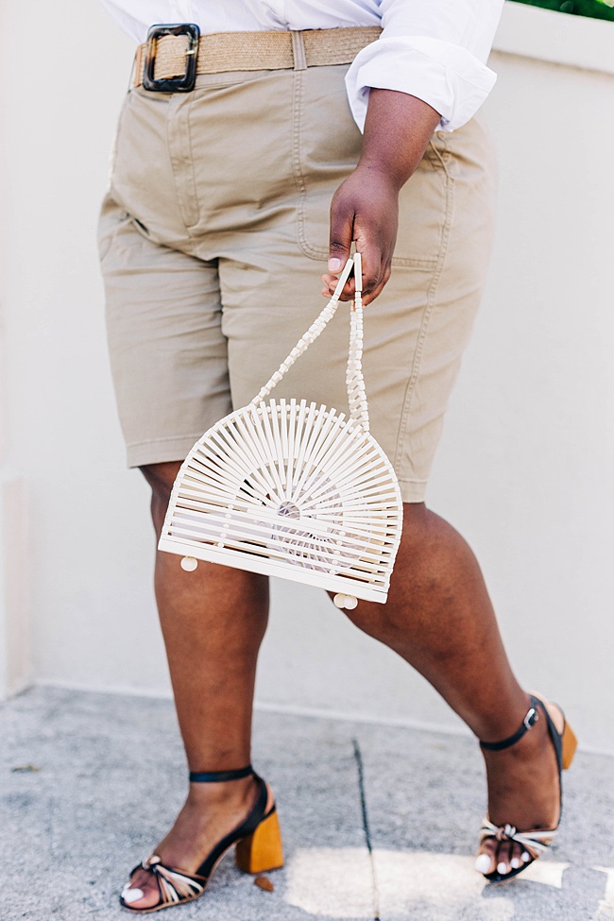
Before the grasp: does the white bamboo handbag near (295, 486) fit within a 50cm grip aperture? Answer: yes
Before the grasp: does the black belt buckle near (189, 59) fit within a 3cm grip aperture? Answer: no
